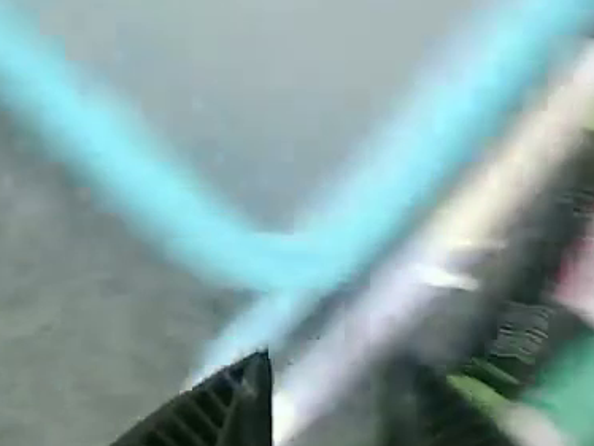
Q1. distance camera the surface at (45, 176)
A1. The surface at (45, 176) sits about 6.7 inches away.

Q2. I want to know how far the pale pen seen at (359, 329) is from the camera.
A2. 7.1 inches or so.

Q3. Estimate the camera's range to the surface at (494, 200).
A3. 7.4 inches, roughly.

